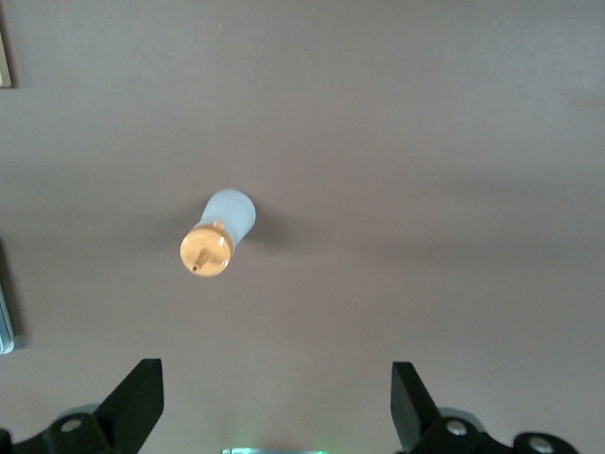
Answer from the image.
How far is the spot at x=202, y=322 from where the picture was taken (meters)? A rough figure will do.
The depth is 0.62m.
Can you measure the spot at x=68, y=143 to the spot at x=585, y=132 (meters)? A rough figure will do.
Close to 0.70m.
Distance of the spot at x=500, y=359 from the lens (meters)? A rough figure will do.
Depth: 0.63m.
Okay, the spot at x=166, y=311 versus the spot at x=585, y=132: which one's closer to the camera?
Should be the spot at x=585, y=132.
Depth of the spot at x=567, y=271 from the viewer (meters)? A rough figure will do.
Depth: 0.58m.
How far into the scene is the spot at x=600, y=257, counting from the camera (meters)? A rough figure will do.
It's about 0.57m away.
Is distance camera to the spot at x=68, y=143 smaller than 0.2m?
no
